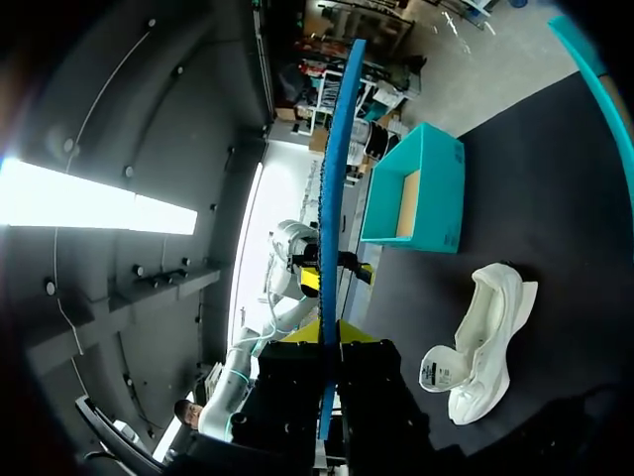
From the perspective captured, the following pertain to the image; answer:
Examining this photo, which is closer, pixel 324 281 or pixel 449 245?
pixel 324 281

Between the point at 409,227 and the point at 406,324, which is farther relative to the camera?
the point at 409,227

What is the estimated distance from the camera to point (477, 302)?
10.15 inches

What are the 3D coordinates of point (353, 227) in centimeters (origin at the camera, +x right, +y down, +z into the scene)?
(16.6, -12.3, 153.6)

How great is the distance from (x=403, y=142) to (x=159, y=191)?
332.7 cm

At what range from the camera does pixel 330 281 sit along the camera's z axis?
8.3 cm

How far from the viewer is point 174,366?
300.4cm

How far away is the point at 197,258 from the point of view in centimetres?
401.0

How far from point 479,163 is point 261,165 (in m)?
5.02

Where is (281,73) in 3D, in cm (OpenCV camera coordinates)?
(-72.5, -251.9, 225.6)

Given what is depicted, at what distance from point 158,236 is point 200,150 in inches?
70.11

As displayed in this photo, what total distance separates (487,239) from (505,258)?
0.212 ft

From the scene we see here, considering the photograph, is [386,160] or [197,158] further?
[197,158]

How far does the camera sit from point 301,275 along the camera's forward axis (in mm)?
317

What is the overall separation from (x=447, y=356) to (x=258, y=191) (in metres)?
5.06

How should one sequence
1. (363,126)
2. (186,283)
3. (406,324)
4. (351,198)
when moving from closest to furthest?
1. (406,324)
2. (351,198)
3. (363,126)
4. (186,283)

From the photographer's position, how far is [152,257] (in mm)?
2330

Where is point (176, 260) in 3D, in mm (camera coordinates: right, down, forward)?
(-2888, 301, 3125)

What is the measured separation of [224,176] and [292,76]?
3.10 m

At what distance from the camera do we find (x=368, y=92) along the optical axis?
268.6cm

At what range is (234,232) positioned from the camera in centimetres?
464.1

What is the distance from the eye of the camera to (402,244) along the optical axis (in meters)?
0.53

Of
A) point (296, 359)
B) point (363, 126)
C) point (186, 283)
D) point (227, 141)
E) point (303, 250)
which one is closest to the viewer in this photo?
point (296, 359)
